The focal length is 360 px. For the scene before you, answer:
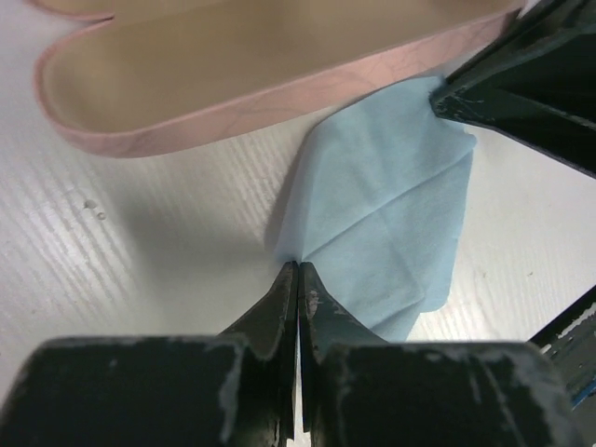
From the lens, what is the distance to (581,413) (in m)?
0.26

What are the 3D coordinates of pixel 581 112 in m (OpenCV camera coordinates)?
(0.093, -0.037, 0.120)

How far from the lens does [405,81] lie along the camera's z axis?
0.531ft

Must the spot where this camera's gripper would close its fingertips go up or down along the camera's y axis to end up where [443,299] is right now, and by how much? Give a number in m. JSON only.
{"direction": "down", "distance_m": 0.022}

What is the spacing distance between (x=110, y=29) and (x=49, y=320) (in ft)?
0.33

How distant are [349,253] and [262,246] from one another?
4.2 centimetres

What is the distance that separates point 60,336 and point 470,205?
195 millimetres

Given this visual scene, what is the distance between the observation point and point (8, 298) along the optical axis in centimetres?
12.1

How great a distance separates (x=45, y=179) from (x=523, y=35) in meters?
0.17

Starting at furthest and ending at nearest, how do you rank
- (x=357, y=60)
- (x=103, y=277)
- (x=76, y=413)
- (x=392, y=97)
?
(x=392, y=97) → (x=103, y=277) → (x=357, y=60) → (x=76, y=413)

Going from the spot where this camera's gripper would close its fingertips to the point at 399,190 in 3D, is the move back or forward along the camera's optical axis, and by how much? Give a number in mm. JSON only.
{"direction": "forward", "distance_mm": 22}

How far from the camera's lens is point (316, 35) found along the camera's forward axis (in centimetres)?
13.5

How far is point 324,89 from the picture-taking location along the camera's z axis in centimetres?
9.9

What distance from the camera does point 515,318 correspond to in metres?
0.22

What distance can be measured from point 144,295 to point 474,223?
167 millimetres

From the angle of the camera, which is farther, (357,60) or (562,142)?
(562,142)

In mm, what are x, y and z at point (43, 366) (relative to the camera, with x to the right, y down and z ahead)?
(-24, 13, 32)

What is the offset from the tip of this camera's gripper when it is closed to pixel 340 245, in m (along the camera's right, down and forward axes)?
(0.019, -0.009, 0.016)

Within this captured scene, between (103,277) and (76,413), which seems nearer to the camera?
(76,413)

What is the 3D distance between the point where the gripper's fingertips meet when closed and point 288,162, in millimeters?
44

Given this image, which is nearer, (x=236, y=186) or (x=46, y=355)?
(x=46, y=355)

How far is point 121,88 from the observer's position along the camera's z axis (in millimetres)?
115

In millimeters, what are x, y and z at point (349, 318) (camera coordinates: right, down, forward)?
(11, 23, 89)

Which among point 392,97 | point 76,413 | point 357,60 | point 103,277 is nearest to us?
point 76,413

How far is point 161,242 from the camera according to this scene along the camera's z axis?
0.14 m

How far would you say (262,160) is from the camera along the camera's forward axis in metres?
0.15

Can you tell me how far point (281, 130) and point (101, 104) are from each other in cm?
6.5
